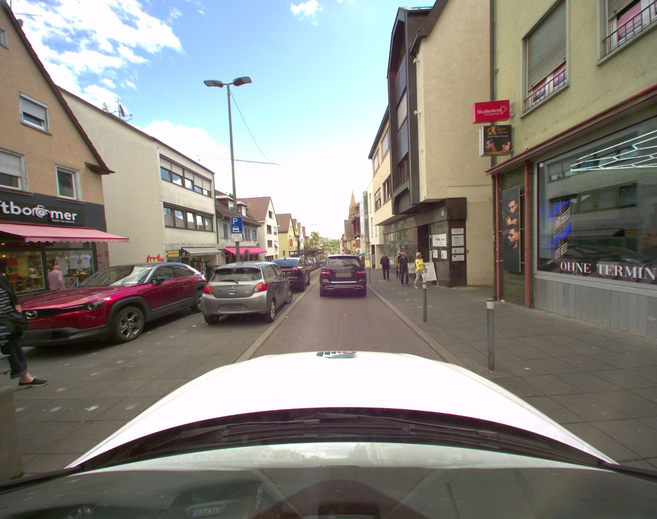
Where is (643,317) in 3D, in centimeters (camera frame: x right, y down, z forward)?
(476, 89, 376)

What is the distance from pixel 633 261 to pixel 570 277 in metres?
0.96

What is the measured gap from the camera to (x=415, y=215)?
13.7 m

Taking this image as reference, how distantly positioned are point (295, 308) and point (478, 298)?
5634 mm

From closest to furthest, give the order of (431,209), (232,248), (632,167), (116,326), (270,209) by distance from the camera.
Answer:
1. (116,326)
2. (632,167)
3. (431,209)
4. (232,248)
5. (270,209)

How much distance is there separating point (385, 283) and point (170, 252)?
15.4m

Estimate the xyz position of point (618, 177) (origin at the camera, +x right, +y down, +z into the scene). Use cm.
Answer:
(774, -216, 666)

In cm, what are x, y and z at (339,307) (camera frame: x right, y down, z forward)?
(19, 151, 760)

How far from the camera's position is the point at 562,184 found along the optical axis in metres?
5.71

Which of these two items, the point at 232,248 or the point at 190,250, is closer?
the point at 190,250

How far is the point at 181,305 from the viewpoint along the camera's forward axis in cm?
652

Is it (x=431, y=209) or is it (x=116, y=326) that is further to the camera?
(x=431, y=209)

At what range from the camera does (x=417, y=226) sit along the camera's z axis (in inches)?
546

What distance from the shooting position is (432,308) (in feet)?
22.5

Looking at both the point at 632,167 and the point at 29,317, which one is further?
the point at 632,167

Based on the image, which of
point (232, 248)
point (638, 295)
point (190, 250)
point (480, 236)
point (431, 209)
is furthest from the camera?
point (232, 248)

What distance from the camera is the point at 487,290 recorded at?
28.9ft

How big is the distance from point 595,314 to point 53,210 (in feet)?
60.2

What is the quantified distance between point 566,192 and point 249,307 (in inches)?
348

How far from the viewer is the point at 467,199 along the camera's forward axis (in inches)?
399

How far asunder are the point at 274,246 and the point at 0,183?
3806cm

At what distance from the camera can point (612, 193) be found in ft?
21.8

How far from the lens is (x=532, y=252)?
19.1 feet
